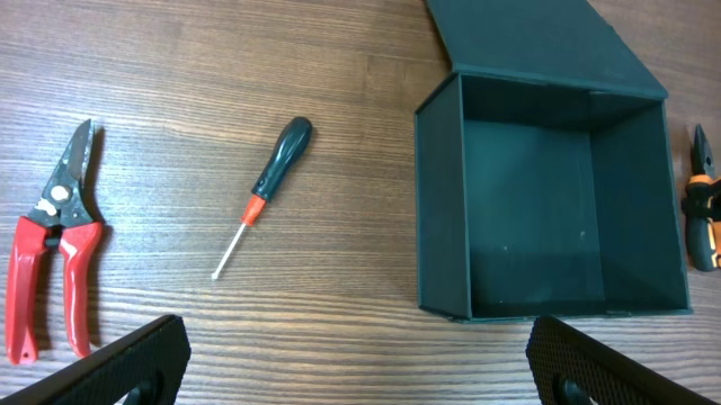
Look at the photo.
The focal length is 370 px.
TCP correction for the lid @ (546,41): 16.3 centimetres right / 6.0 centimetres up
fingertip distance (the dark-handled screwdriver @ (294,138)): 22.2 centimetres
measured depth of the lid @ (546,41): 31.7 centimetres
